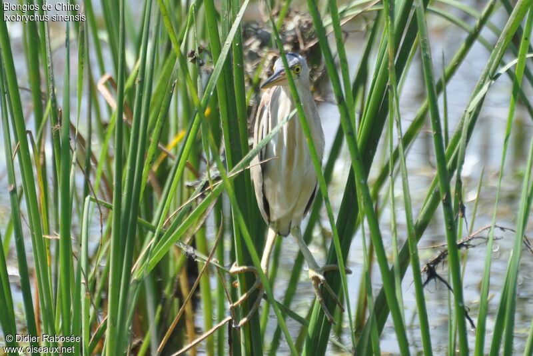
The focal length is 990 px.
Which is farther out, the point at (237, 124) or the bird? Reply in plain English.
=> Looks like the bird.
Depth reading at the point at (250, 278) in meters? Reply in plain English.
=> That's 0.935 metres.
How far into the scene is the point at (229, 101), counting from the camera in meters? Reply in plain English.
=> 0.842 metres from the camera.
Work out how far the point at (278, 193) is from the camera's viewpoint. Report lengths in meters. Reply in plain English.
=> Approximately 1.006 metres.
